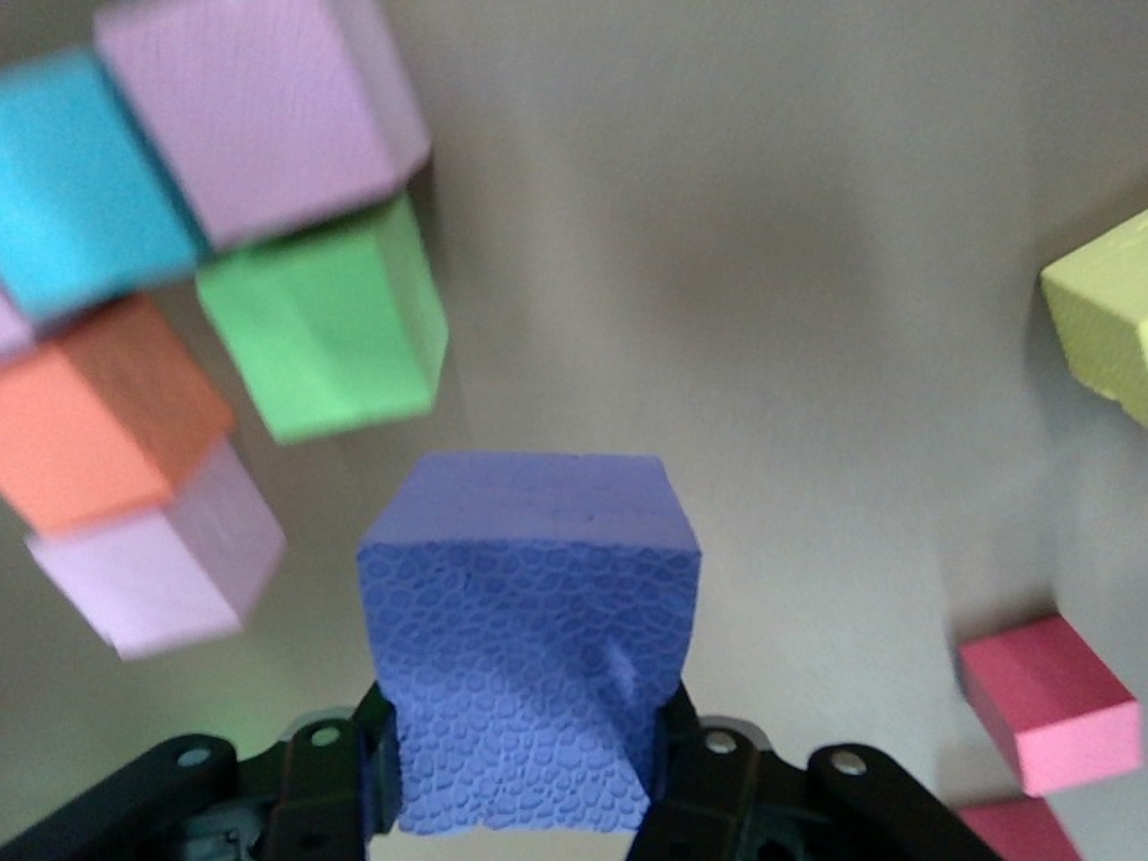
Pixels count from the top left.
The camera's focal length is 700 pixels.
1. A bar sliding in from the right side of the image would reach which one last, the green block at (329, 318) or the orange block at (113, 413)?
The orange block.
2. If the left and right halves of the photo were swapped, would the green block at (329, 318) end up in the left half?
No.
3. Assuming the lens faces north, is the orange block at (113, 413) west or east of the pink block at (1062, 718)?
West.
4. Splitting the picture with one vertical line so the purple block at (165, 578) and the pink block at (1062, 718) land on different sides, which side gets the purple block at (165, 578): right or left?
Left.
